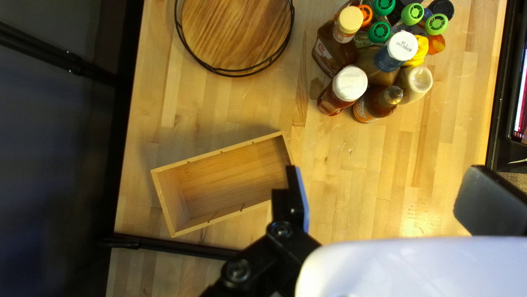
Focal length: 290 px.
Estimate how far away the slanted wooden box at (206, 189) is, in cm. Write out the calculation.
Actual size ≈ 27.0 cm
Opposite edges: (160, 204), (291, 163)
Size in the image = sqrt((291 - 160)^2 + (204 - 163)^2) = 137 px
Depth = focal length * actual size / size in the image = 290 * 27.0 / 137 = 57.2 cm
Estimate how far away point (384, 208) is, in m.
0.609
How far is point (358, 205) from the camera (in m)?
0.611
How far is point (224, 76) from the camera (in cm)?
62.1
